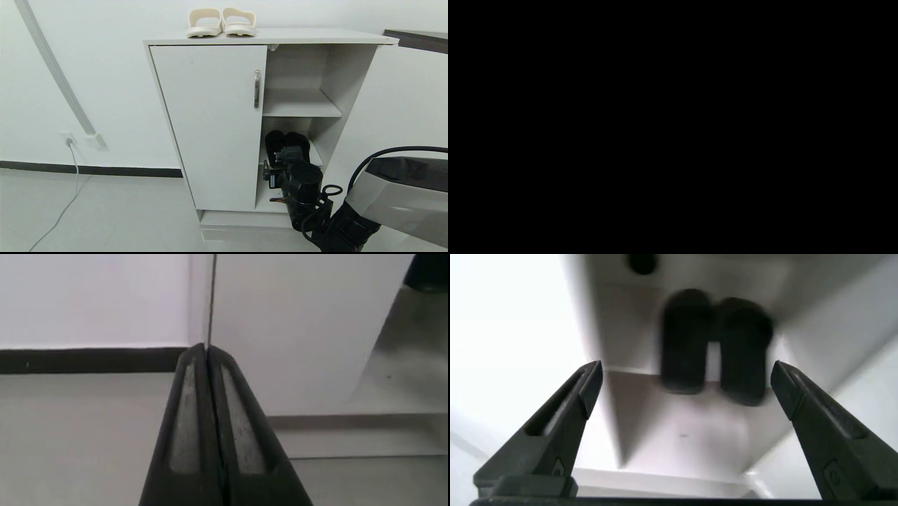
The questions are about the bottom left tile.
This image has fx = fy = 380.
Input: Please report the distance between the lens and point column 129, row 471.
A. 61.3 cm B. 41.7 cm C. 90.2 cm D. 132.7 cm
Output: A
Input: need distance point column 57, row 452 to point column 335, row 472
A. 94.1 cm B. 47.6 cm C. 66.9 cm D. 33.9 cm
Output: B
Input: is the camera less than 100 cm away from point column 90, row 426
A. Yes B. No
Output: A
